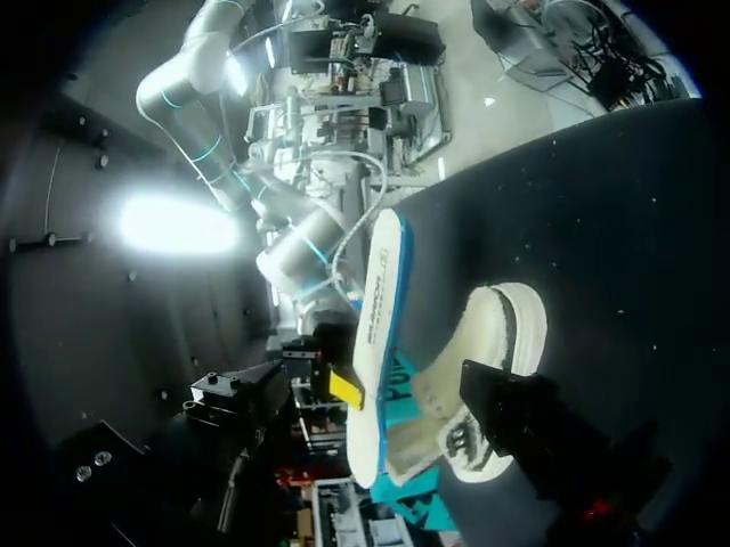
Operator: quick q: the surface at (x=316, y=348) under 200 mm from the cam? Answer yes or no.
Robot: no
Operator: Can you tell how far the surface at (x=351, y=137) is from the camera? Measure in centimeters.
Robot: 345.9 cm
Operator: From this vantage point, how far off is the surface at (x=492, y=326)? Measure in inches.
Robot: 7.1 in
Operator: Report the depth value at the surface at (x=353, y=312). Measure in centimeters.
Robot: 35.7 cm
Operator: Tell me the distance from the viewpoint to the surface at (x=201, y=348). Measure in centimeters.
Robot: 309.5 cm
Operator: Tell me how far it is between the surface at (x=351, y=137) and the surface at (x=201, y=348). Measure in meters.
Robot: 4.257 m
